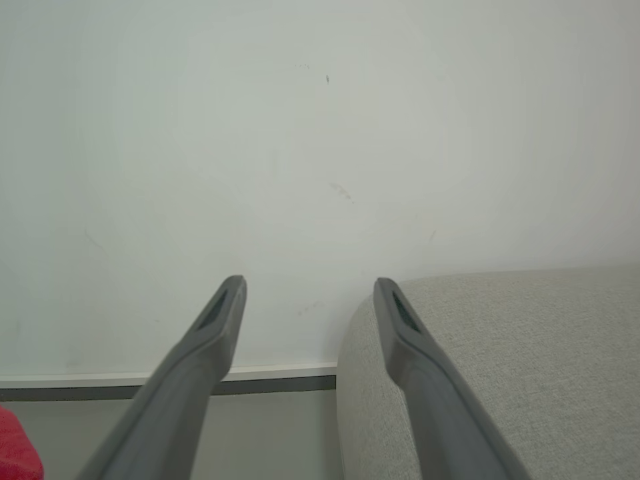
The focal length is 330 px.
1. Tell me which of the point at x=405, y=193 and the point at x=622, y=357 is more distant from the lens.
the point at x=405, y=193
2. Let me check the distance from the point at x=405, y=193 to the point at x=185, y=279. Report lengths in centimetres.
41.0 centimeters
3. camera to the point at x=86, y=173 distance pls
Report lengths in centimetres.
49.6 centimeters
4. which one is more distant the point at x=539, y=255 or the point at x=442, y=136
the point at x=539, y=255
